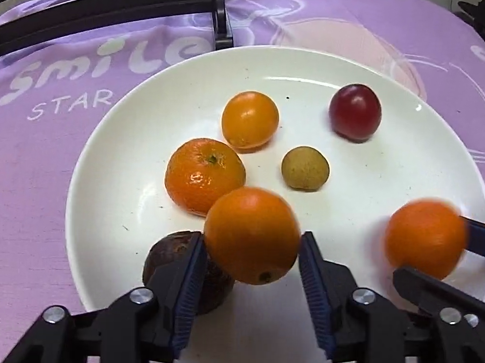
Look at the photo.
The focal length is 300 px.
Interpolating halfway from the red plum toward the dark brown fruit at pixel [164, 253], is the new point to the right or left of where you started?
left

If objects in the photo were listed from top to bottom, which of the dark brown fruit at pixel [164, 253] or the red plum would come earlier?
the red plum

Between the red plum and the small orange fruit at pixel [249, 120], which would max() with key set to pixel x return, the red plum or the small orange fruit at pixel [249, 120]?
the red plum

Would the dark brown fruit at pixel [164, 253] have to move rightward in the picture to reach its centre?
yes

